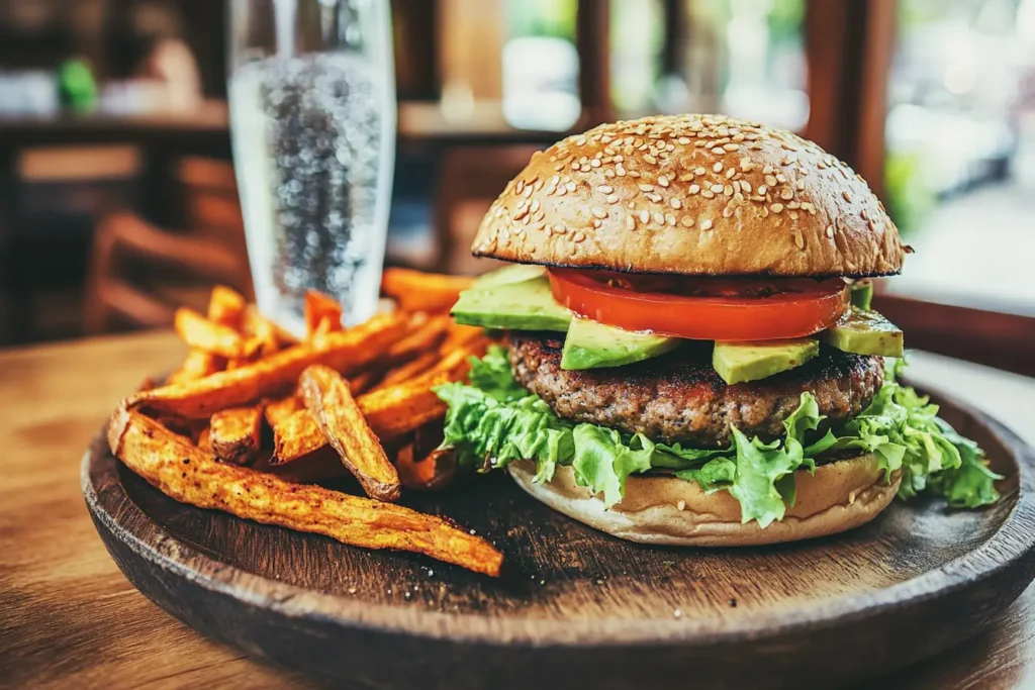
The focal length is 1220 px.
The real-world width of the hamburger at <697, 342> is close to 118 mm.
